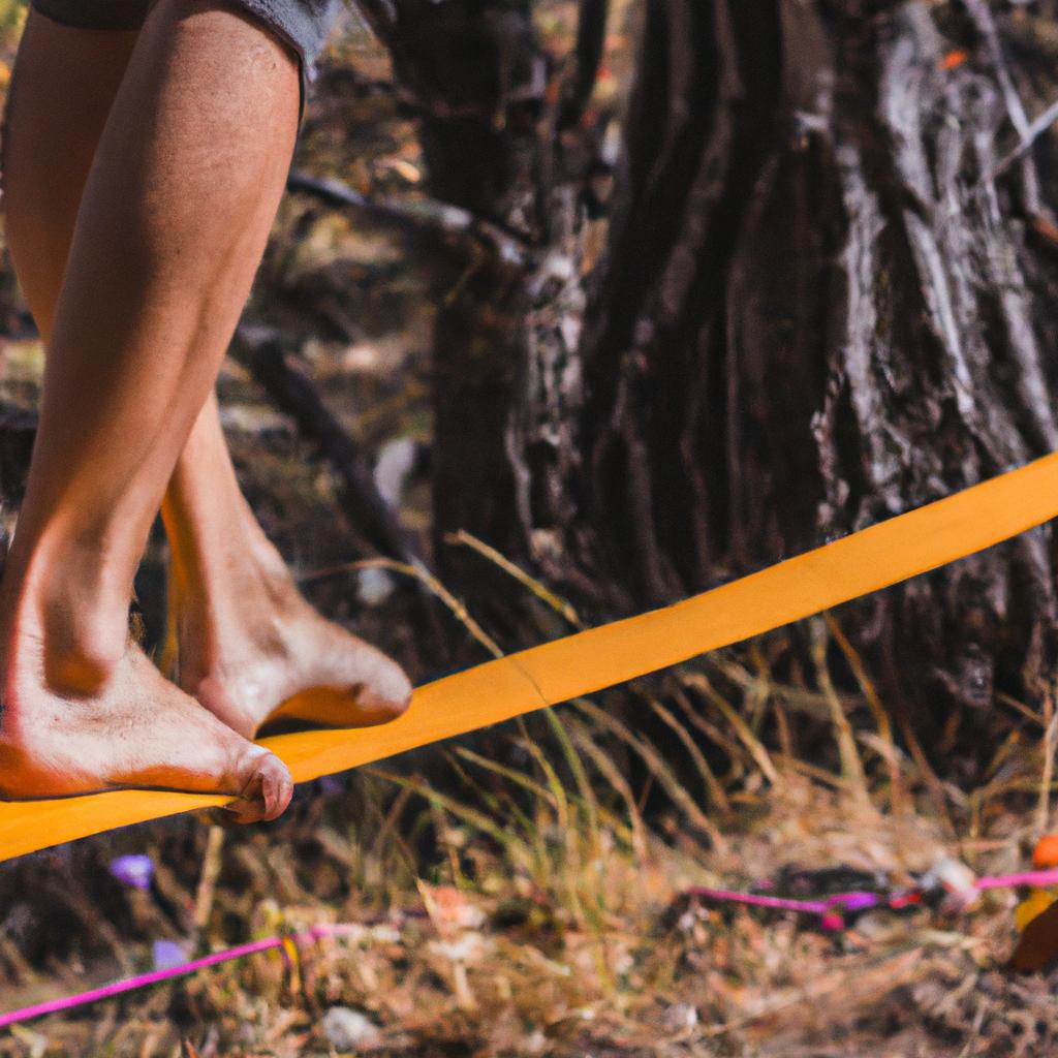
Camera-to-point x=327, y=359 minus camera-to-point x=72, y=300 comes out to seventy-one centimetres.
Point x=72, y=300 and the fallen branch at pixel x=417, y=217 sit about seventy-two centimetres from each other.
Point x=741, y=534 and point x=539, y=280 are thirty-six centimetres apart.
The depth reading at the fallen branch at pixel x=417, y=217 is one hundred ninety-seven centimetres.
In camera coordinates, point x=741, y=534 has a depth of one hundred eighty-five centimetres.
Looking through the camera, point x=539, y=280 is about one hundred ninety-five centimetres away.
